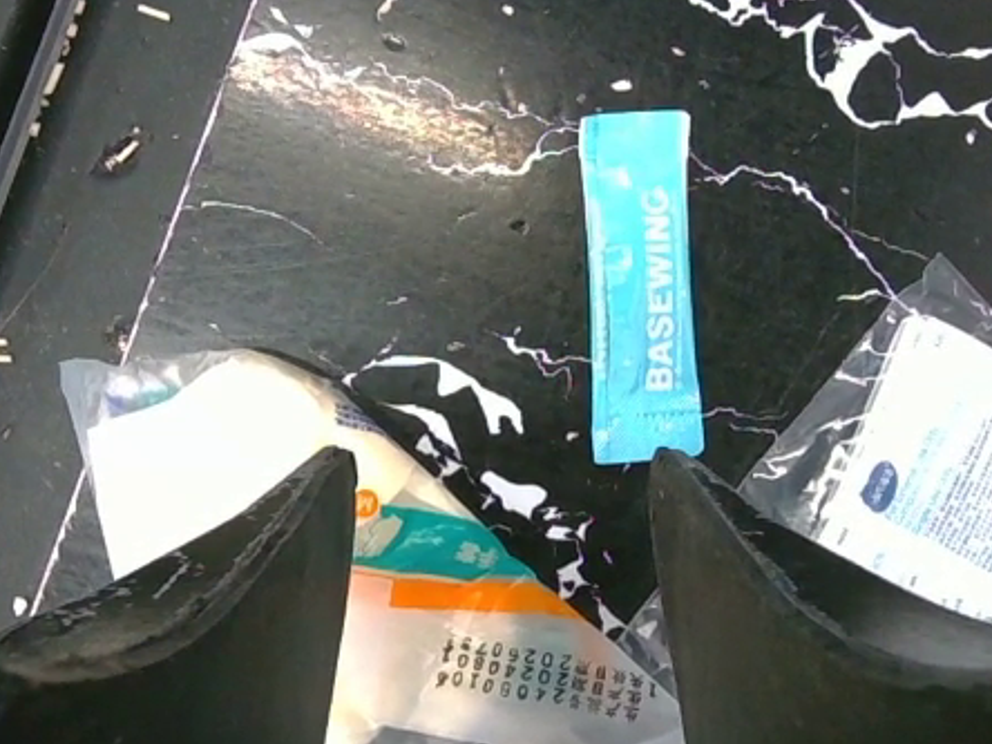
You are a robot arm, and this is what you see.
Sideways adjustment for the blue pouch @ (633, 150), in centimeters? No need to be exact.
right 3 centimeters

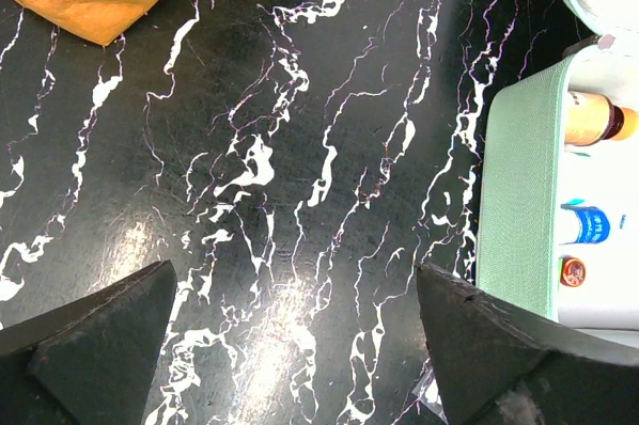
Sideways adjustment for the bottle @ (594, 121), in centimeters? No need to be exact.
right 24 centimeters

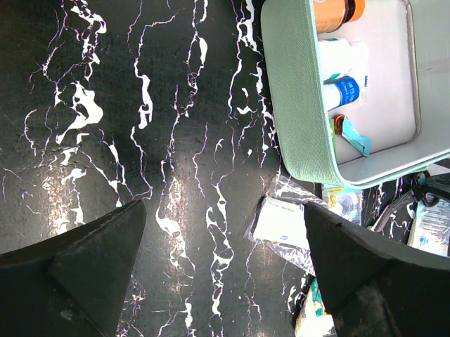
Sideways adjustment for the orange cap @ (360, 12), in centimeters? No need to be exact.
right 15 centimeters

